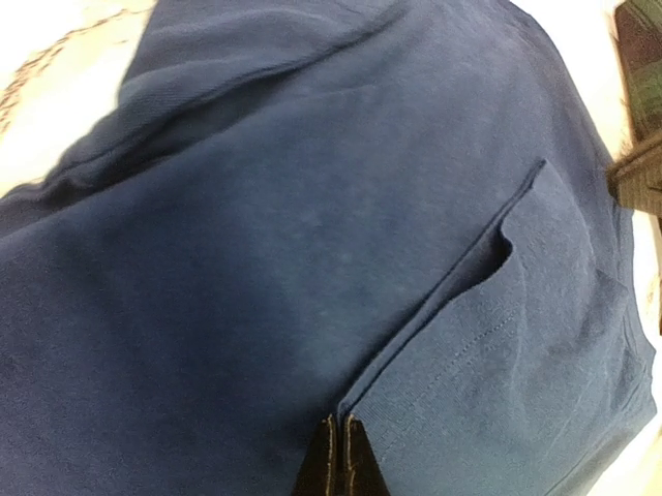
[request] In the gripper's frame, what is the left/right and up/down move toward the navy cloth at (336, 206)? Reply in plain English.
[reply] The alignment correction needed for the navy cloth at (336, 206) in the tool frame is 0.1 cm left and 5.6 cm up.
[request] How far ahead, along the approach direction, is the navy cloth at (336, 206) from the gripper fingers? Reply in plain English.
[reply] Only counting the approach direction, the navy cloth at (336, 206) is forward of the fingertip plane by 4.1 cm.
